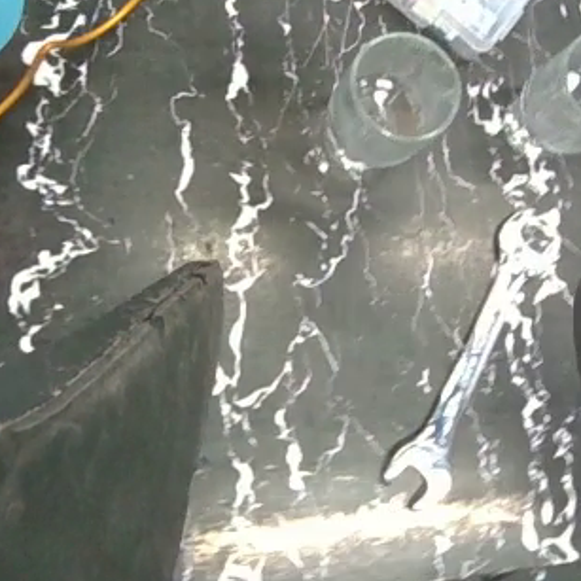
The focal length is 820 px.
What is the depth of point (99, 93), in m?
0.544
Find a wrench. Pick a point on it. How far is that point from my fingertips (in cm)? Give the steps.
Where the fingertips would meet: pixel (394, 285), depth ≈ 14.9 cm
Wrench: pixel (419, 455), depth ≈ 54.9 cm
Ahead = object depth - fingertip depth = 54.9 - 14.9 = 40.0 cm
Right of the fingertips ≈ 1.0 cm
Down from the fingertips ≈ 16.2 cm
Straight-line distance = √(ahead² + right² + down²) = √(40.0² + 1.0² + 16.2²) = 43.2 cm
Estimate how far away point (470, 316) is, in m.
0.580
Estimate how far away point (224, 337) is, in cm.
53.4
